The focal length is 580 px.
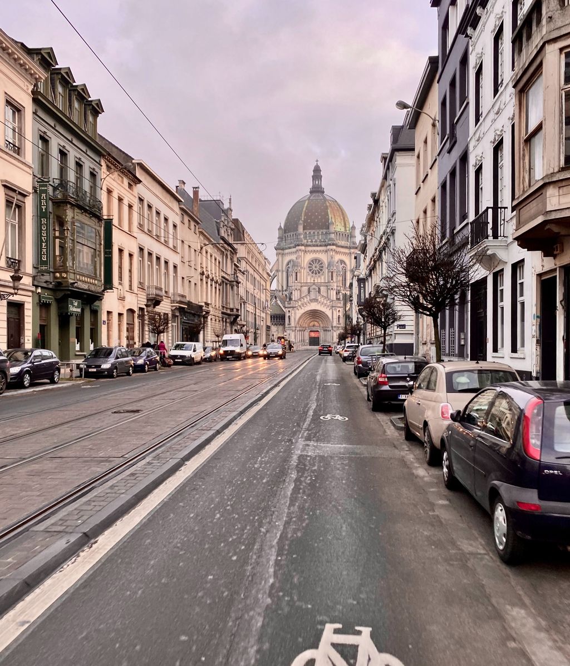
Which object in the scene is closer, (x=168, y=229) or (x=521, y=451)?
(x=521, y=451)

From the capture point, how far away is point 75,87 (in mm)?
32594

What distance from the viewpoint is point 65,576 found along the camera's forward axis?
13.7 feet

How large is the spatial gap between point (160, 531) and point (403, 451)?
5.07 m

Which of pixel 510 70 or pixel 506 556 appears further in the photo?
pixel 510 70

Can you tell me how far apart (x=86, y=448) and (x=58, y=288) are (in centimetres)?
2266

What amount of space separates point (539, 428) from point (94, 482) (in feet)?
15.8

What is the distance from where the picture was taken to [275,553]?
471 cm

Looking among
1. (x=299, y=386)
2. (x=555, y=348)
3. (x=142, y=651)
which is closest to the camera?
(x=142, y=651)

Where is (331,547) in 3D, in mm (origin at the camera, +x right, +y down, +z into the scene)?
(385, 1776, 4840)

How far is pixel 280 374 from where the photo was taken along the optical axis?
29391 millimetres

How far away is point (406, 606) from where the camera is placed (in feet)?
12.4

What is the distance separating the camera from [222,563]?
448cm

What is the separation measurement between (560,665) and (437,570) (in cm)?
132

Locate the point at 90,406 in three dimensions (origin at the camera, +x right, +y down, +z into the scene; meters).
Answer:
(-5.00, 1.88, 15.02)

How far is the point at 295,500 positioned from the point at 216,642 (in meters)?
3.02

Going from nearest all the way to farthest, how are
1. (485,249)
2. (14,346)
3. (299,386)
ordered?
(485,249), (299,386), (14,346)

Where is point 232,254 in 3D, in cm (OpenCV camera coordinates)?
(-707, -1059, 7862)

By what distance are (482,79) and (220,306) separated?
179 ft

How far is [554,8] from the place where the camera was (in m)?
11.2

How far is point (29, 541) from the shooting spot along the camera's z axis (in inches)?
187

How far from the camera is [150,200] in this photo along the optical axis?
46344 millimetres
